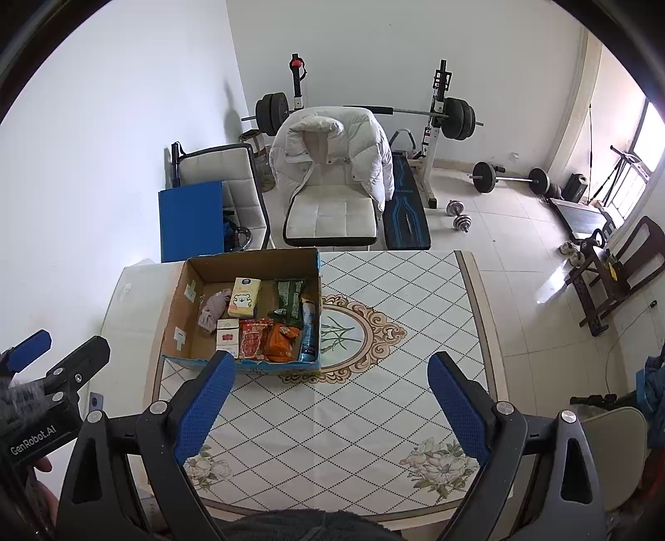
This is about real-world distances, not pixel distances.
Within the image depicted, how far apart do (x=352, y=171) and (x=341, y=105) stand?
3.181 feet

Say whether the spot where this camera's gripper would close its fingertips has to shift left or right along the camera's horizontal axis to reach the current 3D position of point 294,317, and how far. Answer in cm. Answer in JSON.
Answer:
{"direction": "left", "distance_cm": 8.0}

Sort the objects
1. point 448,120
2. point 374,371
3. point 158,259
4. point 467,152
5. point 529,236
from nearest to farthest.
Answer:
point 374,371
point 158,259
point 448,120
point 529,236
point 467,152

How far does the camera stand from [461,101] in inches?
49.24

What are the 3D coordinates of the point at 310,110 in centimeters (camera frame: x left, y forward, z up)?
(9.7, 102.6, 82.1)

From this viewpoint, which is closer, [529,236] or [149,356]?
[149,356]

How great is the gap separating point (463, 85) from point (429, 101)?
34.5cm

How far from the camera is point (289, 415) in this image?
47.5 centimetres

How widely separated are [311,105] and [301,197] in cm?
103.8

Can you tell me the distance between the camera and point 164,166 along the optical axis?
903 millimetres

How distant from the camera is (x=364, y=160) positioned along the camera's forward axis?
1.137 metres

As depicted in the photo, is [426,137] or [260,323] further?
[426,137]

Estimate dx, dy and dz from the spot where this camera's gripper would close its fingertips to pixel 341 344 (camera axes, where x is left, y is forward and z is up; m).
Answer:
(-0.023, 0.427, -0.100)

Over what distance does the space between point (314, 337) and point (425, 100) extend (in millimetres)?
2058

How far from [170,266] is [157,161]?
0.561m

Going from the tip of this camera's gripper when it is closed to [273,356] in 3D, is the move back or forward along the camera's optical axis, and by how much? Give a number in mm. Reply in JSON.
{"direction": "forward", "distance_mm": 382}

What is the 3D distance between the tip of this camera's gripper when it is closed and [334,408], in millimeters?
415

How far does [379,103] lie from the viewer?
1.654 meters

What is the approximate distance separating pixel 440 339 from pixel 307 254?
363 millimetres

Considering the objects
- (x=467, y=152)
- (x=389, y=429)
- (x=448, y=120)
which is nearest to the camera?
(x=389, y=429)

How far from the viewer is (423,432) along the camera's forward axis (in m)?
0.438

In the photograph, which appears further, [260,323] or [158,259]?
[158,259]

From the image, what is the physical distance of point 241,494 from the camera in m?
0.375

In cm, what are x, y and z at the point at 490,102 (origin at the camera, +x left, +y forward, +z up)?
(-136.8, 145.8, 153.4)

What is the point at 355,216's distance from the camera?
3.891 ft

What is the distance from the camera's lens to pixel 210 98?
1158 millimetres

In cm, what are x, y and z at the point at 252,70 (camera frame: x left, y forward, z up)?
(60.6, 141.0, 164.4)
